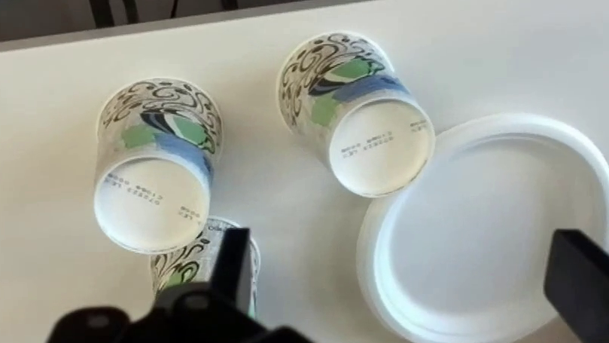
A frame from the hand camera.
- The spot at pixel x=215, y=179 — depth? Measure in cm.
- About 41.4 cm.
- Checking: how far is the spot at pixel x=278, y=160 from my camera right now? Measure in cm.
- About 41.6 cm.
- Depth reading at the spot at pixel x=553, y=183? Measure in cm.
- About 46.4 cm.
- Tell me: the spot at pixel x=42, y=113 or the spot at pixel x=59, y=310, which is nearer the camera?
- The spot at pixel x=42, y=113.
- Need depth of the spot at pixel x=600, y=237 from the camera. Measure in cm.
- About 48.3 cm.
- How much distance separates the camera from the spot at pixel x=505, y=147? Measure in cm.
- About 44.0 cm.
